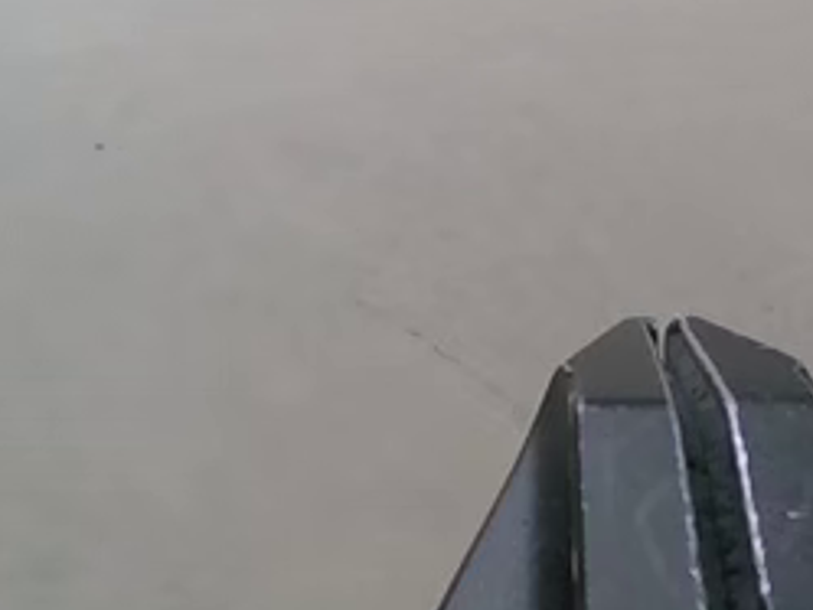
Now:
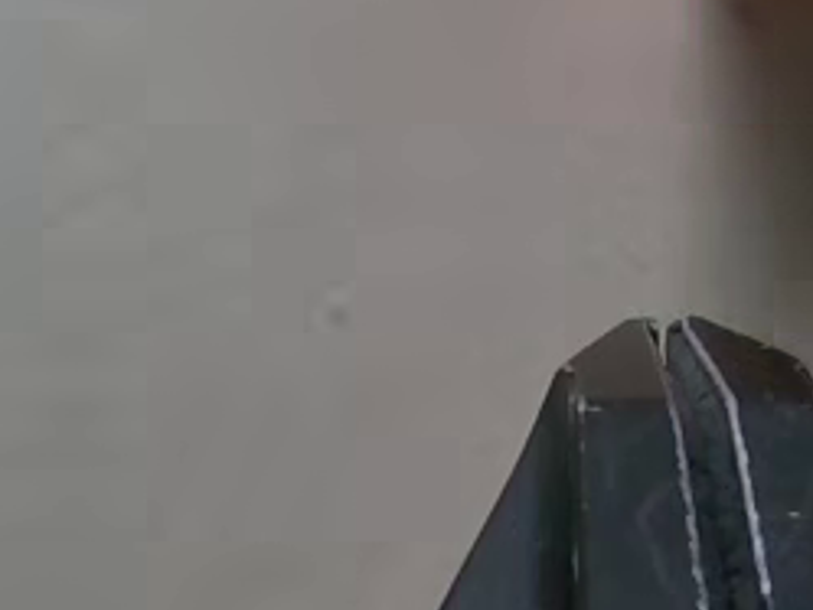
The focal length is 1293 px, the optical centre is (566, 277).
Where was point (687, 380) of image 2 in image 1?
on the gripper
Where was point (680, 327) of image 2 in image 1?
on the gripper
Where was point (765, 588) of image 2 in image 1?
on the gripper
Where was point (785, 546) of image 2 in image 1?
on the gripper
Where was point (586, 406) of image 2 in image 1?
on the gripper
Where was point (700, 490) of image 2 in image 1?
on the gripper
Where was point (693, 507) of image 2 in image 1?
on the gripper
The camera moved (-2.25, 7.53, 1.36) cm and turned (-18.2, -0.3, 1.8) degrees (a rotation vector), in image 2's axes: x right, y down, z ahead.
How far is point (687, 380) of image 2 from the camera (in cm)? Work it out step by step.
In image 1: it moves with the camera, so can't triangulate
Depth by eye ≈ 8.0 cm
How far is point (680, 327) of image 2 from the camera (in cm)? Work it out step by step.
In image 1: it moves with the camera, so can't triangulate
Depth by eye ≈ 8.6 cm
